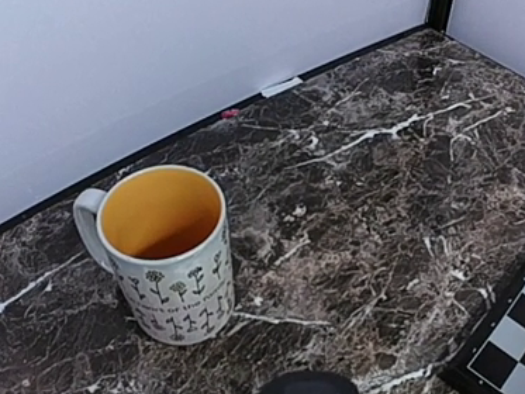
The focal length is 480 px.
How wide should I open the fingers to get around the mug at 154,230 in centimeters? Number only.
8.0

Find the depth of the mug at 154,230. Report lengths in centimeters. Number only.
36.3

